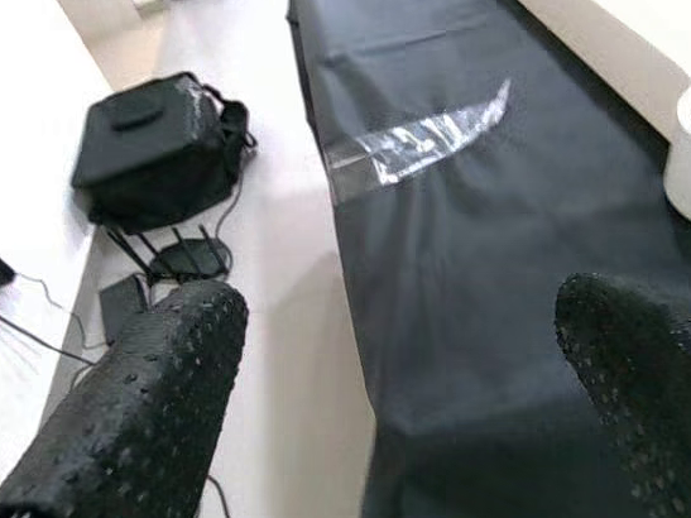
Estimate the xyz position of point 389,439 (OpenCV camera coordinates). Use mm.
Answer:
(15, 60, 168)

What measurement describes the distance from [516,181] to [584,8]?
122 millimetres

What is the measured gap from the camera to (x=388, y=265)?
0.213m

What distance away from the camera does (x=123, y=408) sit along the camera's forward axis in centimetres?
6.2

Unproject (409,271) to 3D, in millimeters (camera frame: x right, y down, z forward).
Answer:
(27, 5, 209)

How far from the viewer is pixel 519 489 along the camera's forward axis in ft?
0.476

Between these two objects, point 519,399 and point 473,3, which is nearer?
point 519,399

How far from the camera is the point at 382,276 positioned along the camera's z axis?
0.211 m

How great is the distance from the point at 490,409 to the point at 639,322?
0.296 ft

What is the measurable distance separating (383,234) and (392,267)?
0.018m

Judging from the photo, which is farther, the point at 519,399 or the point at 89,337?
the point at 89,337

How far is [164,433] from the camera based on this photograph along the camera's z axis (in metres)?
0.066

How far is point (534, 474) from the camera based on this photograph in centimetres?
14.5

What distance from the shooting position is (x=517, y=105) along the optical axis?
275 millimetres

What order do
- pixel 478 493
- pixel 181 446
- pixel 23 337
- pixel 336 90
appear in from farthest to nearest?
pixel 23 337, pixel 336 90, pixel 478 493, pixel 181 446

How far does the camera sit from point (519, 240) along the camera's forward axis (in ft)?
0.681

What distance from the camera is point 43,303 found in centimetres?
113.6

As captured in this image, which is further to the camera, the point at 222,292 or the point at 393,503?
the point at 393,503

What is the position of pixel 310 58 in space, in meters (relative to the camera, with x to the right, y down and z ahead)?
(-0.026, -0.149, 0.378)

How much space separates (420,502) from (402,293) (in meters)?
0.077

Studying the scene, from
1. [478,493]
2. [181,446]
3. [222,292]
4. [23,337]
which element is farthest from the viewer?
[23,337]

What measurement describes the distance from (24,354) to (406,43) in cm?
102.6
